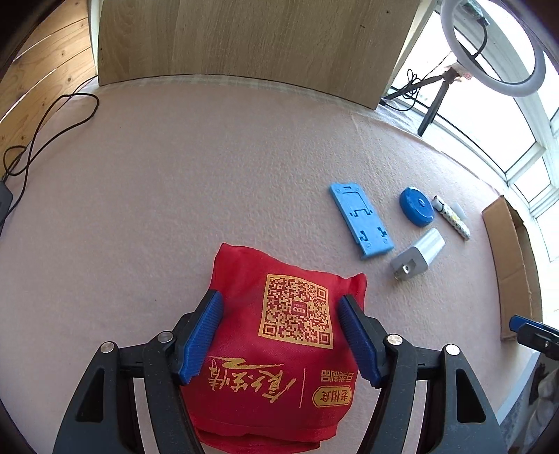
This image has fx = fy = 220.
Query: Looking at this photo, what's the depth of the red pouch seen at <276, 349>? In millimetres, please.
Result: About 88 millimetres.
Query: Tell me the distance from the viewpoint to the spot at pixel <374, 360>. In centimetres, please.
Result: Looks like 6.4 centimetres.
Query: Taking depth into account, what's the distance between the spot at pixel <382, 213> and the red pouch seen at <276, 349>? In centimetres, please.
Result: roughly 17.2 centimetres
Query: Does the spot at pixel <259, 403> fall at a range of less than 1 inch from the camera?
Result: no
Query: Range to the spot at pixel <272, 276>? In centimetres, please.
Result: It's 11.2 centimetres away.
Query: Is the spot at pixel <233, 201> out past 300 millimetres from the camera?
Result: no
